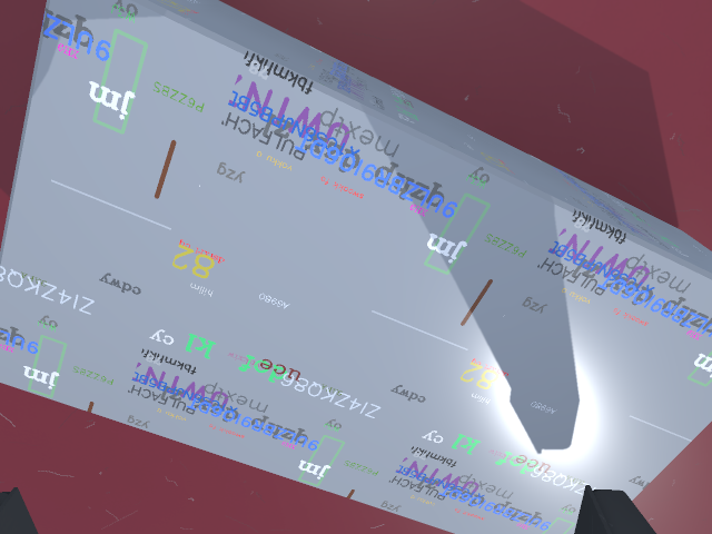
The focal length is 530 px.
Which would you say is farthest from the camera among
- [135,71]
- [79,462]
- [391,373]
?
[79,462]

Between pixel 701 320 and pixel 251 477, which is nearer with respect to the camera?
pixel 701 320

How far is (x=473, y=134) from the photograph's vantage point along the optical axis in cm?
10.3

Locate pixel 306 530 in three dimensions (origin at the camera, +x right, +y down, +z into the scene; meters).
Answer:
(-0.016, 0.086, 0.174)

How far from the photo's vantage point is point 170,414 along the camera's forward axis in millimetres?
98

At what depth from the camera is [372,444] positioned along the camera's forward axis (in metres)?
0.101

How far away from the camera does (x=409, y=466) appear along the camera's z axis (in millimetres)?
104

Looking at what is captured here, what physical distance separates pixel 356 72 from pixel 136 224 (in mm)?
51

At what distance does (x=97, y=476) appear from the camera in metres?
0.163

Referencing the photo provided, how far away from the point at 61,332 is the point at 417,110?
73 millimetres

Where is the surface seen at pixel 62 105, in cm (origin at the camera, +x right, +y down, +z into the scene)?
(-4.1, -2.2, 7.4)

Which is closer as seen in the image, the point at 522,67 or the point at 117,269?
the point at 117,269

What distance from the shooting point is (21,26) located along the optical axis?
0.107m

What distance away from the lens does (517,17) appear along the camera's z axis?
0.106 meters

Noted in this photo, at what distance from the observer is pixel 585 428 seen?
99 mm

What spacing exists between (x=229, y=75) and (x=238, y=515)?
0.480 feet

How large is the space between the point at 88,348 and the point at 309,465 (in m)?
0.046

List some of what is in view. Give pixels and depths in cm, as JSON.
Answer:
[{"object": "box", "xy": [337, 277], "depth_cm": 8.5}]
